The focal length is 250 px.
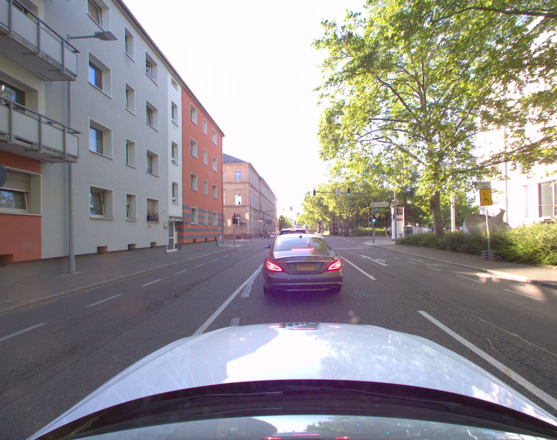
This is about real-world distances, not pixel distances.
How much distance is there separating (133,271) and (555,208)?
27.4 m

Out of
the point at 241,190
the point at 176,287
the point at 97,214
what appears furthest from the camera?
the point at 241,190

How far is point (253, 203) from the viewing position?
5067 centimetres

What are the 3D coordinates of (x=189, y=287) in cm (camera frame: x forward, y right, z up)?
(736, -254, -192)

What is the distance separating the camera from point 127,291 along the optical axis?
23.0 feet

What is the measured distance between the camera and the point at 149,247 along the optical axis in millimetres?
14697

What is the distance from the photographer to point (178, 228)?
1889cm

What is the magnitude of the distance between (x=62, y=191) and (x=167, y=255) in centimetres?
768

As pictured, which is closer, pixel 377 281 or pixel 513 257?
pixel 377 281

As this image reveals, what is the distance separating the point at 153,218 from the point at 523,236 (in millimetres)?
18202

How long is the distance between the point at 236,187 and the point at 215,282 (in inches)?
1536

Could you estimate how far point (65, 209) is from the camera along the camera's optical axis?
9.71 metres

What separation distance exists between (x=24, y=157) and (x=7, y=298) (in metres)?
4.53

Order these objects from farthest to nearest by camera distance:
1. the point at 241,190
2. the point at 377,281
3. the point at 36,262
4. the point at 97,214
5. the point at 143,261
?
the point at 241,190
the point at 143,261
the point at 97,214
the point at 36,262
the point at 377,281

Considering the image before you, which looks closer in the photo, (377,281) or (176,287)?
(377,281)

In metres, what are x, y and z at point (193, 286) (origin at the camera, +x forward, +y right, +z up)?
(7.37, -2.43, -1.92)

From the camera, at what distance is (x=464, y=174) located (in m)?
18.5

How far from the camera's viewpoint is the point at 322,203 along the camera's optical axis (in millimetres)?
64869

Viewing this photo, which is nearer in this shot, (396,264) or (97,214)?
(396,264)

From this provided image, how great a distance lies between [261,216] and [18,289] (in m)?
50.4

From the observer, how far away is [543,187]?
21.0 metres

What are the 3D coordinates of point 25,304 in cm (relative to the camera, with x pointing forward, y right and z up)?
(604, -572, -192)

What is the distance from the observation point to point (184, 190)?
19200 mm
